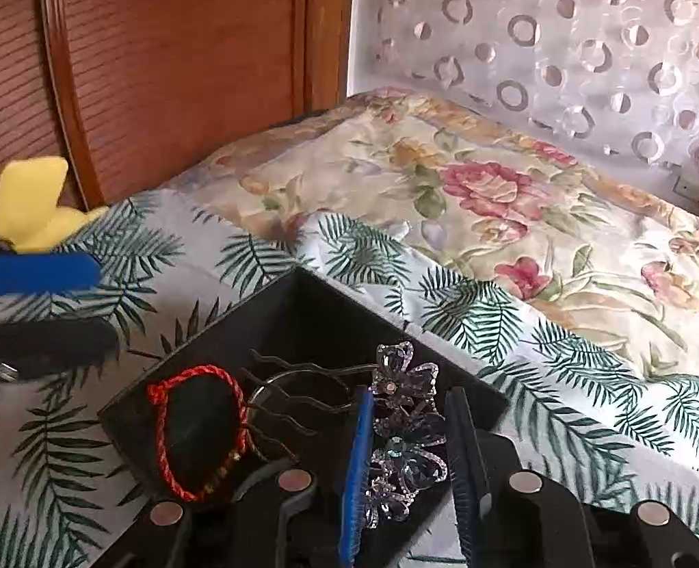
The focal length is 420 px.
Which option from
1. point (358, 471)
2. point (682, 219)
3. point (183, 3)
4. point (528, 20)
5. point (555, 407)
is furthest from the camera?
point (528, 20)

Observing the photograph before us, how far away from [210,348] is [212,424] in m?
0.041

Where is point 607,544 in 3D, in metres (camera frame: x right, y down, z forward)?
(0.047, 0.049, 0.057)

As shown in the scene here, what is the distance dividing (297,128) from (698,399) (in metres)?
1.072

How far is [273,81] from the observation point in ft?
3.618

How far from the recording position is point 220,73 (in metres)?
0.946

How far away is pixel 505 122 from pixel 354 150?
112.9 cm

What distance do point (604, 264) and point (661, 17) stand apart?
124.8 cm

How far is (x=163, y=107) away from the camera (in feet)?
2.827

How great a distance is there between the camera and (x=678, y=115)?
4.016 ft

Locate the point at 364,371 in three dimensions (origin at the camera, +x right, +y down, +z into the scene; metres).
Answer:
(0.007, 0.043, 0.204)

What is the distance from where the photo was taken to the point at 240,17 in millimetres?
894

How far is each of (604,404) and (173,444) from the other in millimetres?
510

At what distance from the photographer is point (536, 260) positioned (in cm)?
73.0

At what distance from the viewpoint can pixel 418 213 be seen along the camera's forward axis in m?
0.824

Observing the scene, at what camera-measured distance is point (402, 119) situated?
3.680 ft

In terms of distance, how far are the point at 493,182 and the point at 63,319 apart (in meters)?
0.970

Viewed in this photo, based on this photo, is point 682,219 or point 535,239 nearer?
point 535,239

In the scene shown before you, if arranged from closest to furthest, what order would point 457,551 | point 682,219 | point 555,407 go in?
point 457,551
point 555,407
point 682,219

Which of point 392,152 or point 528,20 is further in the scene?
point 528,20

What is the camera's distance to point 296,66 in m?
1.137

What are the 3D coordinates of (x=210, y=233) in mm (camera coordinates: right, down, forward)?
(-116, -42, 334)

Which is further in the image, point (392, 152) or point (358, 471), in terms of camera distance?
point (392, 152)
